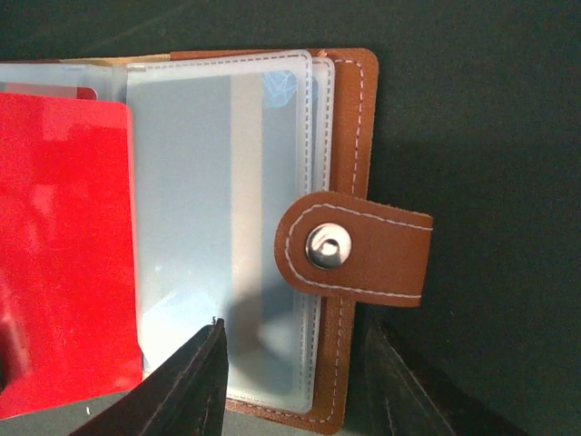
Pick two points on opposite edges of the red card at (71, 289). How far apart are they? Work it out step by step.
Actual size ≈ 9.0 cm
Edges: (71, 86), (71, 402)
Size in pixels = 402 - 86 = 316 px
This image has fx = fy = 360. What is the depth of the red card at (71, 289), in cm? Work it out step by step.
Depth = focal length * actual size / size in pixels = 360 * 9.0 / 316 = 10.3 cm
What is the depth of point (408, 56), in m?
0.089
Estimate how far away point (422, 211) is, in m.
0.091
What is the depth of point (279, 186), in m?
0.090
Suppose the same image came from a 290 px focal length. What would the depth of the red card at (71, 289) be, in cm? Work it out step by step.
Depth = focal length * actual size / size in pixels = 290 * 9.0 / 316 = 8.3 cm
